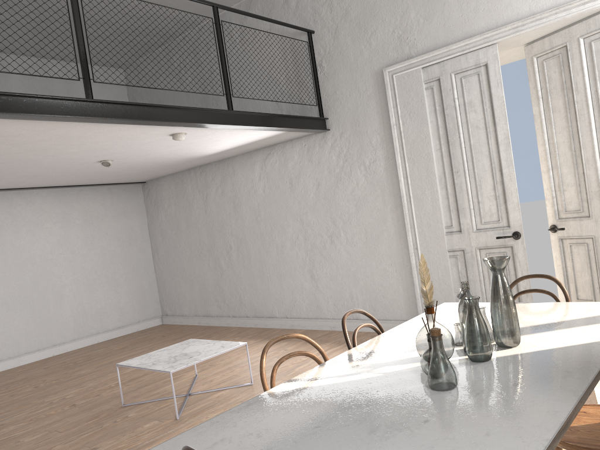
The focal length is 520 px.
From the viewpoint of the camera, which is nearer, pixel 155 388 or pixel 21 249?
pixel 155 388

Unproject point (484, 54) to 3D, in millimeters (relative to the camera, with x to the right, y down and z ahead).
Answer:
(1770, -1678, 4991)

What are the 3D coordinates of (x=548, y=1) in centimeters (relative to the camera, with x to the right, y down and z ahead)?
(218, -200, 456)

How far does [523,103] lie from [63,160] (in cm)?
4320

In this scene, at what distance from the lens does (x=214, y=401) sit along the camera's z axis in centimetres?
448

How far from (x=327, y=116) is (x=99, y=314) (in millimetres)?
4827

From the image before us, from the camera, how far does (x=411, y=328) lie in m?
2.80

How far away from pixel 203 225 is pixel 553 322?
6157 millimetres

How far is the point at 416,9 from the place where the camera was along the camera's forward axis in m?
5.36

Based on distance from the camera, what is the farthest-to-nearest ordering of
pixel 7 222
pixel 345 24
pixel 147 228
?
pixel 147 228
pixel 7 222
pixel 345 24

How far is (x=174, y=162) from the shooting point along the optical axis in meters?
7.09

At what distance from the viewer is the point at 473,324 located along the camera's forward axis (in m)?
2.07

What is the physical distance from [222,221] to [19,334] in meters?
3.23

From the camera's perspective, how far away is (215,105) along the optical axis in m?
7.52

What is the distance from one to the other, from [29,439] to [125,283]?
448 cm

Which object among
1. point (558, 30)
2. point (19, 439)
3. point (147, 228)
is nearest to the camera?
point (19, 439)

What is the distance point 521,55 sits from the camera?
556 centimetres

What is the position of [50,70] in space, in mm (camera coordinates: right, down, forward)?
(-3836, -2439, 7976)

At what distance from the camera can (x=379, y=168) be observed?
5856mm

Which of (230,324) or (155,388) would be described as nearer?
(155,388)

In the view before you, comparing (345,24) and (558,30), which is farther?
(345,24)

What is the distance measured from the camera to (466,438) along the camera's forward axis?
144cm

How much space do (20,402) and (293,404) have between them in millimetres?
4642
